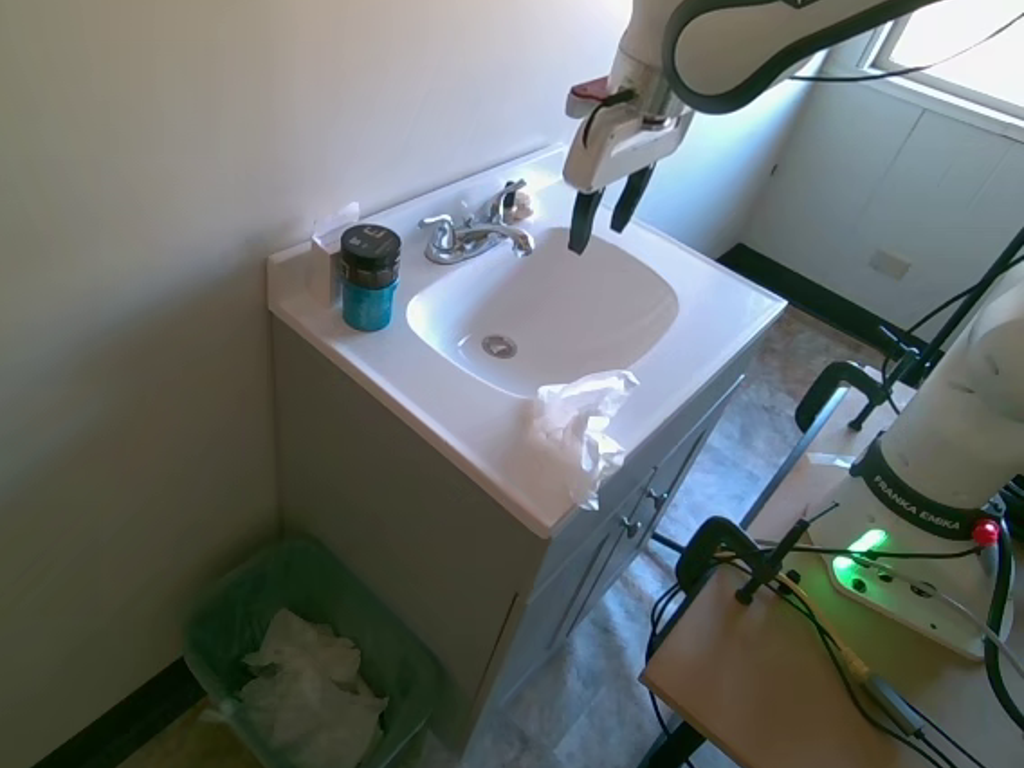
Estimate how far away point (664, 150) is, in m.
0.816
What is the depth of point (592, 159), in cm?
71.2
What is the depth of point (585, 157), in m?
0.716
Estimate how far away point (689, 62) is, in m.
0.583
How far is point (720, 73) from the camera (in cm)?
57.3
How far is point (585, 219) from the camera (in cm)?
79.9
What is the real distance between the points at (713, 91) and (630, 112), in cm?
14.8
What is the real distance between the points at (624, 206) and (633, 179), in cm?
3.6
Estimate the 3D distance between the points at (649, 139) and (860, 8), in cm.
27.0
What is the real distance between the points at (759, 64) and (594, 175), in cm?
19.6
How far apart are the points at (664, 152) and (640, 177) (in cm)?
3.7
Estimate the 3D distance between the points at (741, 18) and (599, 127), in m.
0.172
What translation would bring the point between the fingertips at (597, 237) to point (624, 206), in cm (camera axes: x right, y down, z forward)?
3.3, -3.8, 0.3
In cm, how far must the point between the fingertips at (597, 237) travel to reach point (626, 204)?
5.2
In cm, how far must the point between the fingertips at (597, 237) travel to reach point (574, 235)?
5.4
